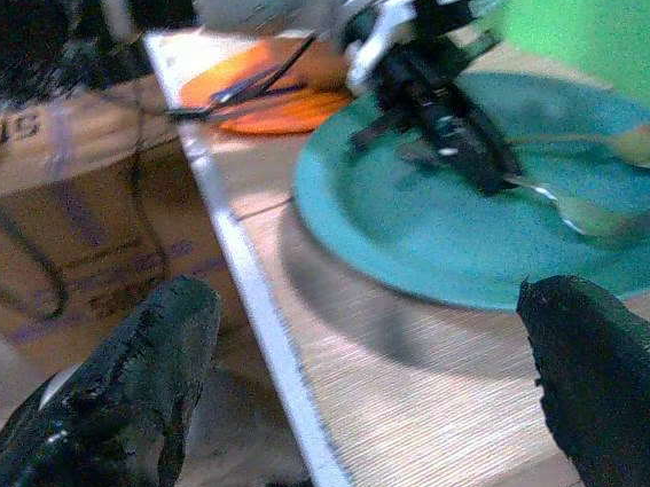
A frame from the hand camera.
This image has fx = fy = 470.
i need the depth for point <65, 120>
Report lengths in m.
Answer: 0.865 m.
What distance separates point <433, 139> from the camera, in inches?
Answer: 10.7 in.
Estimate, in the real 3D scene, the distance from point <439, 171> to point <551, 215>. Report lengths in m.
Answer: 0.078 m.
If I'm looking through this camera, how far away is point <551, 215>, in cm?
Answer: 26.0 cm.
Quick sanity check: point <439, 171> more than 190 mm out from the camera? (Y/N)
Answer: Y.
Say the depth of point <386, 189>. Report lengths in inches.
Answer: 11.7 in.
